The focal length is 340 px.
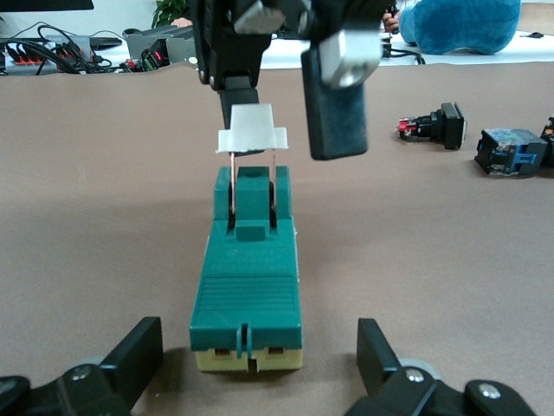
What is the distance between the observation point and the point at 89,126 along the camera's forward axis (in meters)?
0.40

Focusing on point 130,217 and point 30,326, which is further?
point 130,217

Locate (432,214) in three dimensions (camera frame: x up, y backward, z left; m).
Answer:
(-0.002, -0.239, -0.109)

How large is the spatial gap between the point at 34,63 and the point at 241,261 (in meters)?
0.76

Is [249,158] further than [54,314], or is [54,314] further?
[249,158]

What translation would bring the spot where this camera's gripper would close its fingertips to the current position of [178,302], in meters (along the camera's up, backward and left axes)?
(0.015, -0.010, 0.042)

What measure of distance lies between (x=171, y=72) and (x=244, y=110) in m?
0.53

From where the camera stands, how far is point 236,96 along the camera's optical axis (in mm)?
206

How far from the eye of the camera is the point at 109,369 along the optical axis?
0.373 ft

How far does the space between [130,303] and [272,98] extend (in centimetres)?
38.6

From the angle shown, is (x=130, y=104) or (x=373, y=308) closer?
(x=373, y=308)

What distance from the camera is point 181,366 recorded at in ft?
0.47

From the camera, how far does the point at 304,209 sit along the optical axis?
9.70 inches

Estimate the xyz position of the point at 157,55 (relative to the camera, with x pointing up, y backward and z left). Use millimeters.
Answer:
(327, -699, 255)

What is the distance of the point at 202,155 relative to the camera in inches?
12.82

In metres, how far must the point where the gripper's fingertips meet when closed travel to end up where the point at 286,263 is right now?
0.04

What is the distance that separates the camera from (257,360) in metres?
0.14

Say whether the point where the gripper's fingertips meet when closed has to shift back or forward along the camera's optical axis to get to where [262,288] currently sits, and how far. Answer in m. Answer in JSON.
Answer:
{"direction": "back", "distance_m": 0.023}

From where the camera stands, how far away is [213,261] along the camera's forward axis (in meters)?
0.15

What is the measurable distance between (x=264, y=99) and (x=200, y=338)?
415mm

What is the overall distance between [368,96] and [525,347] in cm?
41.4

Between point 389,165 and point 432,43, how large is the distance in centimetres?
71.5

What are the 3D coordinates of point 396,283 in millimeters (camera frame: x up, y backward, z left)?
(-40, -184, -64)

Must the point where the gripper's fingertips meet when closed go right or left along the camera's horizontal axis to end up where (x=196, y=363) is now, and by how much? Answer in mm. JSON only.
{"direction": "left", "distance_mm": 26}

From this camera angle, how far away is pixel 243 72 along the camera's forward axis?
0.677ft

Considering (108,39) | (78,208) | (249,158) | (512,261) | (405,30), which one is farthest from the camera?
(108,39)

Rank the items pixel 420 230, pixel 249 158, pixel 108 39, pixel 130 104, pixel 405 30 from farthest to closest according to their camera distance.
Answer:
pixel 108 39 > pixel 405 30 > pixel 130 104 > pixel 249 158 > pixel 420 230
